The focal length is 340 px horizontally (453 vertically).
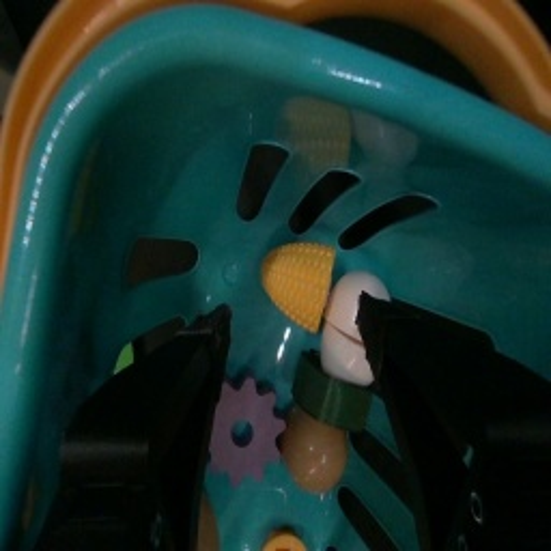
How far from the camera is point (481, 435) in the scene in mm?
71

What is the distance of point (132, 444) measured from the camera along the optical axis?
71 mm

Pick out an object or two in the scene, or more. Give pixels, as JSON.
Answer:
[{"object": "teal plastic basket", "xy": [87, 216]}]

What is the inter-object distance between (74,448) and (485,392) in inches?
3.54

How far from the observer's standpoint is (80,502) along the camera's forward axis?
0.069 m

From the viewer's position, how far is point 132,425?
0.073 m

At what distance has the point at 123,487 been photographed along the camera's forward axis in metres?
0.070

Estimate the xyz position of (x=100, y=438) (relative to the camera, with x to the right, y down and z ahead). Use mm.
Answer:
(-37, 26, 71)

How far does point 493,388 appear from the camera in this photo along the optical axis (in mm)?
76

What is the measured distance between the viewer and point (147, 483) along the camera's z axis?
2.80 inches

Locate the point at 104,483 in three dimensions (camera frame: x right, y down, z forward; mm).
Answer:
(-36, 33, 70)

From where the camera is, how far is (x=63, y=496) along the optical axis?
70 mm
